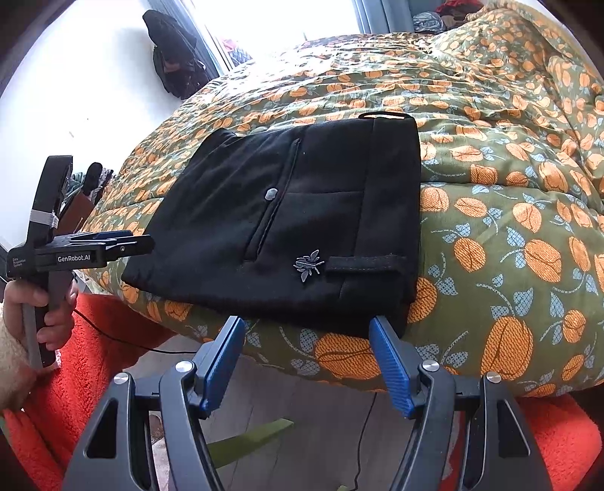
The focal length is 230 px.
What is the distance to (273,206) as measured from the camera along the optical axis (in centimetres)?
17.5

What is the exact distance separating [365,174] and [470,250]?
0.325ft

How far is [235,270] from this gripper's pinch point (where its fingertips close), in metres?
0.065

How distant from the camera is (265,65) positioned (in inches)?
36.47

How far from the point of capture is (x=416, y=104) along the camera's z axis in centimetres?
30.3

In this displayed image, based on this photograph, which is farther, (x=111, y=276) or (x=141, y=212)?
(x=141, y=212)

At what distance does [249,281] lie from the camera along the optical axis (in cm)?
15.2

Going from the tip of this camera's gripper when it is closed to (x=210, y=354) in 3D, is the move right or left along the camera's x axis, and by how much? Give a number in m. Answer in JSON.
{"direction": "left", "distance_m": 0.039}

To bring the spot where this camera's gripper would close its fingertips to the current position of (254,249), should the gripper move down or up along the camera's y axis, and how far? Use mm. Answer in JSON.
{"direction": "up", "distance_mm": 44}

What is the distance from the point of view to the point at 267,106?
456mm

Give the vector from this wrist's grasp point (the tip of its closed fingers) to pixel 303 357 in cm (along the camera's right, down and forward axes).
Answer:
(-0.2, 3.6, 3.4)

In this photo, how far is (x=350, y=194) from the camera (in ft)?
0.512

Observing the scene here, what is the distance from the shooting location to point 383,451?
417mm

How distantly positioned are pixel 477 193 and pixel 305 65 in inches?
34.27

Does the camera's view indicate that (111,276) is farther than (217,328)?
Yes

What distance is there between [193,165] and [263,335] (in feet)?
0.863

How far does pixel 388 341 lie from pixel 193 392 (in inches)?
3.17

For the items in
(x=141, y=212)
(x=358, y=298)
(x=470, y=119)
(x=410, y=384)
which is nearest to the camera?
(x=410, y=384)

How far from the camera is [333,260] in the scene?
5.41 inches

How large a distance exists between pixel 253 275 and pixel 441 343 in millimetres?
135

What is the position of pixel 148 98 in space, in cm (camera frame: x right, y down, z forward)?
(-168.5, -173.4, 159.4)

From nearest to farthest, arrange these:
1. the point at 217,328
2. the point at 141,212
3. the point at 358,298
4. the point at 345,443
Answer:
the point at 358,298, the point at 217,328, the point at 141,212, the point at 345,443

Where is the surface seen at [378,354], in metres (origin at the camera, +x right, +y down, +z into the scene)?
(0.034, 0.044, 0.099)

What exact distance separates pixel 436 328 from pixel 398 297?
0.045 m

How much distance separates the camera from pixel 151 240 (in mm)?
195

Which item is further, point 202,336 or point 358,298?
point 202,336

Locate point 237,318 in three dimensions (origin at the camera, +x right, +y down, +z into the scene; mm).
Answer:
(-35, 30, 112)
